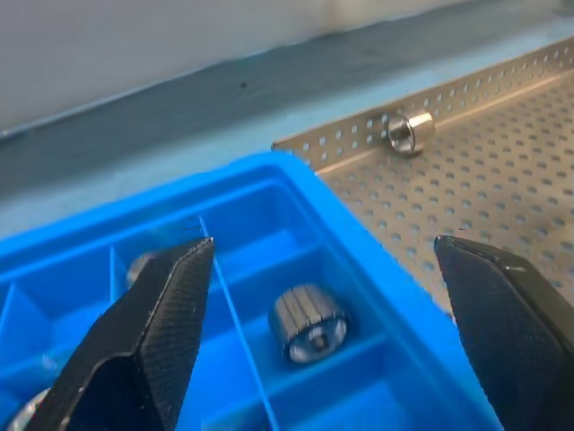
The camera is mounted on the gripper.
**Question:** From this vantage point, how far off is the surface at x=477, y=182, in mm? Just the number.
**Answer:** 256

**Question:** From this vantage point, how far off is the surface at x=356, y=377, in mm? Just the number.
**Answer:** 141

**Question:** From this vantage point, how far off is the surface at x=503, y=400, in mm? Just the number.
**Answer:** 72

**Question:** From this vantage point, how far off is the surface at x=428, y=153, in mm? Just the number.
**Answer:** 295

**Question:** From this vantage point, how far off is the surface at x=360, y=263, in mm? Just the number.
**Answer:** 147

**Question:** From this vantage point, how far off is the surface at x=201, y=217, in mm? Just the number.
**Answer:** 204

